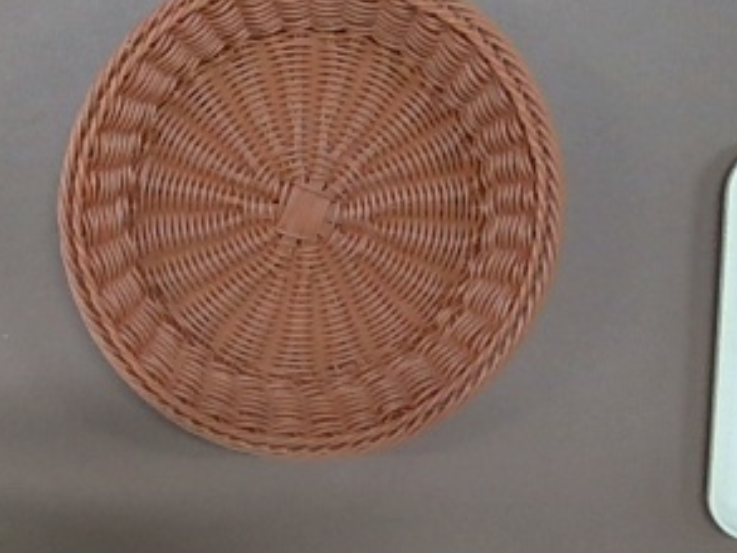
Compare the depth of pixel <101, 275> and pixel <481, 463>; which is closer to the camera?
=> pixel <101, 275>
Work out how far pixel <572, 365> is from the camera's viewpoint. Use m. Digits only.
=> 0.668
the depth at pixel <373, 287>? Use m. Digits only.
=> 0.630
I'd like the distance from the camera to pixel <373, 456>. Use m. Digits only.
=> 0.657
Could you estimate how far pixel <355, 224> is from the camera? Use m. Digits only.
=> 0.624
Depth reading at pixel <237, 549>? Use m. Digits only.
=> 0.652
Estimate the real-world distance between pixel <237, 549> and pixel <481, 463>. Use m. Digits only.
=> 0.175
